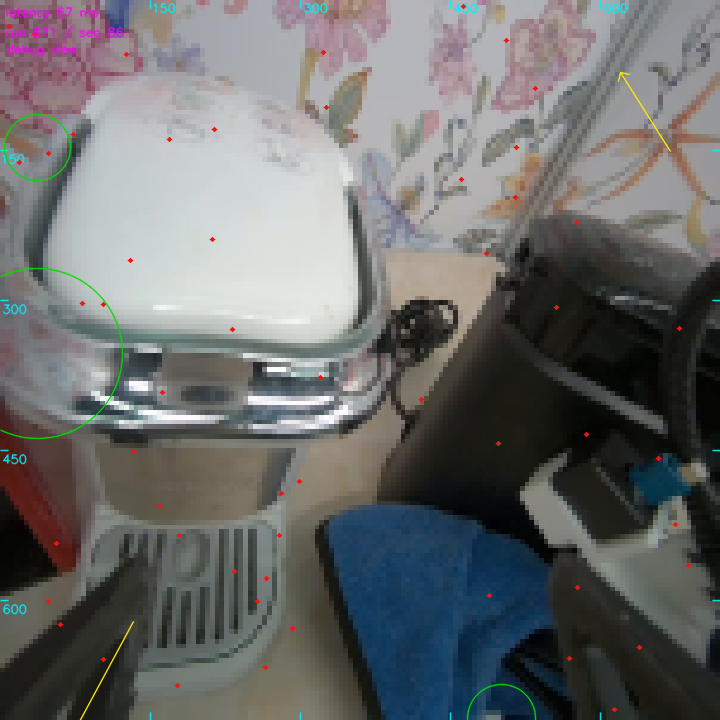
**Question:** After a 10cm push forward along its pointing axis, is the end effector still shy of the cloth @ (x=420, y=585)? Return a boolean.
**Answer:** False

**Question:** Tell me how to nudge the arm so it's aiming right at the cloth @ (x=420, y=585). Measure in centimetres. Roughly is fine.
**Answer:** Right 3cm / down 11cm.

